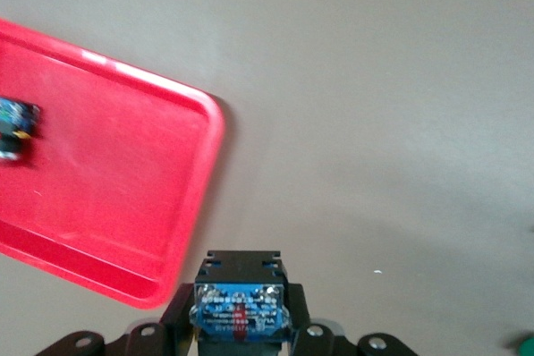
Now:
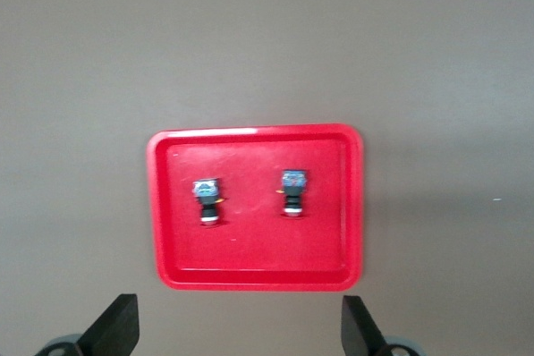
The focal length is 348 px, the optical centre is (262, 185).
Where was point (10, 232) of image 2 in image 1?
out of view
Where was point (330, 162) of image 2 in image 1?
[183, 140]
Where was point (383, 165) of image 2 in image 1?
[249, 170]
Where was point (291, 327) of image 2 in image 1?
[75, 326]
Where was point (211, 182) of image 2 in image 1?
[17, 106]
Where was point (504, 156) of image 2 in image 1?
[403, 220]
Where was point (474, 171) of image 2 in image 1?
[360, 224]
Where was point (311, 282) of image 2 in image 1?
[106, 282]
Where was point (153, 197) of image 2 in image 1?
out of view
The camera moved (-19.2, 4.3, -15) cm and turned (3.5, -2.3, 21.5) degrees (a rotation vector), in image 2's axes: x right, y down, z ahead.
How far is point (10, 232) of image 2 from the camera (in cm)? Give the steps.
Match in image 1: out of view, so can't triangulate
Estimated depth ≈ 62.5 cm
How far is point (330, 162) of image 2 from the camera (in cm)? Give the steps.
Match in image 1: (183, 140)
Lens distortion: small
With the camera's turn undone = (183, 140) rotated by (-3.5, 2.3, -21.5) degrees = (191, 190)
Disparity in x = 191 − 330 = -139 px
Pixels from centre = 191 − 262 = -71 px
Depth = (focal length × move right − pixels from centre × move ahead) / disparity = (348 × (-19.2) − (-71) × (-15)) / (-139) = (-6681.6 − 1065) / (-139) = -7746.6 / (-139) = 55.7 cm
